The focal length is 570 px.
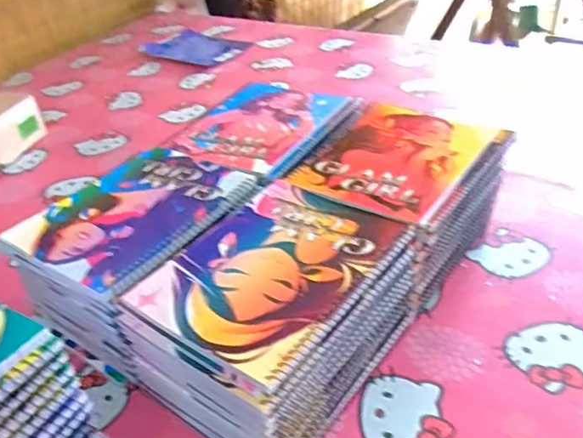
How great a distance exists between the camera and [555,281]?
1.929ft

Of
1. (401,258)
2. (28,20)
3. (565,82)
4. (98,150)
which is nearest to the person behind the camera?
(401,258)

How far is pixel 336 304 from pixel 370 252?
0.068 metres

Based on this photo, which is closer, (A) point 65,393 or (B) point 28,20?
(A) point 65,393

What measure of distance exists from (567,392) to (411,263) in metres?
0.164

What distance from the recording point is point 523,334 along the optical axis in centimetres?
53.5

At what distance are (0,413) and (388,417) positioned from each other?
29.2 cm

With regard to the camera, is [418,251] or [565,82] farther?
[565,82]

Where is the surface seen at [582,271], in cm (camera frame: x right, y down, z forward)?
(29.8, 5.4, 59.8)

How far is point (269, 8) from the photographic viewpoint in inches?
68.81

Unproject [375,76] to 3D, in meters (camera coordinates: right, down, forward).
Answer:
(0.157, -0.269, 1.087)

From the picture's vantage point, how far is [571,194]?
28.52 inches

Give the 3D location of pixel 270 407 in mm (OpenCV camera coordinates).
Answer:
(-14, 123, 375)

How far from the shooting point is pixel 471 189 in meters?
0.556

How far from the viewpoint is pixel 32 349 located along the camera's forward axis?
32.1 cm

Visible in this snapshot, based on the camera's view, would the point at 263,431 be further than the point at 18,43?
No

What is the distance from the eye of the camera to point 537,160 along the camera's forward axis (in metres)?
0.808

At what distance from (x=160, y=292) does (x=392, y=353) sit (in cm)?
21.7

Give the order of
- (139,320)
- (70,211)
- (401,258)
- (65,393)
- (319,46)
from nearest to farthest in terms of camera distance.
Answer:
(65,393) < (139,320) < (401,258) < (70,211) < (319,46)

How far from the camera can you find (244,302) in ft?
1.420

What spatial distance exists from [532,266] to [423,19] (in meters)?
2.330

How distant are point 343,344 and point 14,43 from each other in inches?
49.12

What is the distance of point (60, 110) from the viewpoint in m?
1.018
